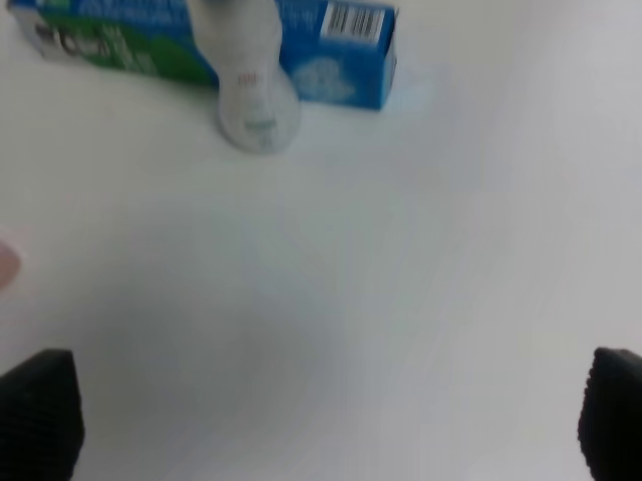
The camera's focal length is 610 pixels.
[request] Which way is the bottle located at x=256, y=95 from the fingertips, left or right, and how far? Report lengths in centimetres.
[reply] Probably 3.3 cm left.
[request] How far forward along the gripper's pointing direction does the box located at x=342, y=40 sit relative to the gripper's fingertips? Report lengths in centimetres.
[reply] Around 29.1 cm to go.
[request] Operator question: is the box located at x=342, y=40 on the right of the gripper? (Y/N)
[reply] Y.
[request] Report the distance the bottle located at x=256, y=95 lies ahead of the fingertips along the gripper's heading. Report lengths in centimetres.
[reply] That'd be 26.2 cm.
